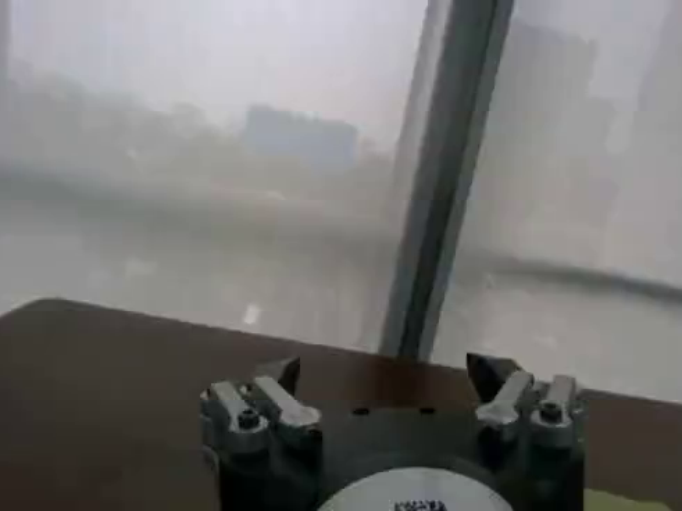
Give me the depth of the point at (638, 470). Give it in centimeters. approx. 46.2 cm
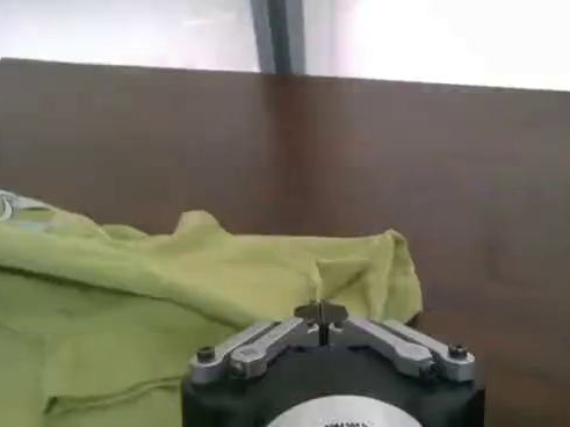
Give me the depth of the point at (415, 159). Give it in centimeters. approx. 40.6 cm
